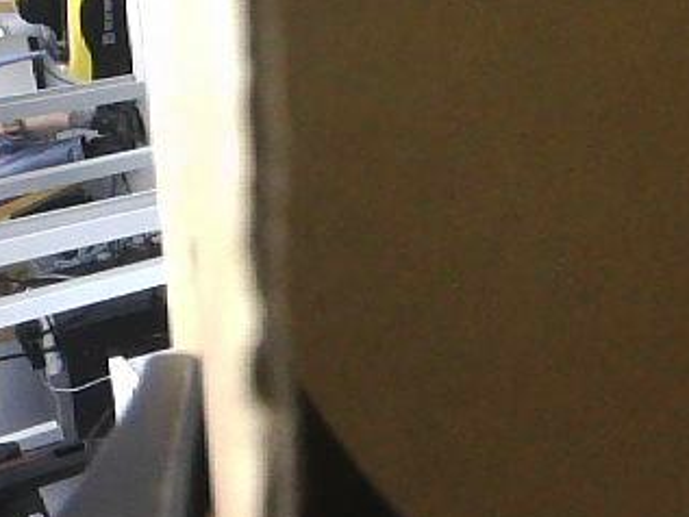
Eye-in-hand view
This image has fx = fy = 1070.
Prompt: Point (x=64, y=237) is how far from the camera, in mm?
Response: 1963 mm.

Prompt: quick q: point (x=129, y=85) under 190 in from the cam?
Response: Yes.

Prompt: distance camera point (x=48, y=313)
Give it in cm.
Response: 198.0 cm.

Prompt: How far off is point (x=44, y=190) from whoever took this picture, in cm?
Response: 290.4 cm.

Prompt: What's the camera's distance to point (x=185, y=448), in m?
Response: 0.095 m.

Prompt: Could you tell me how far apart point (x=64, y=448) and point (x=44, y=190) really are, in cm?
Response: 131.1 cm.

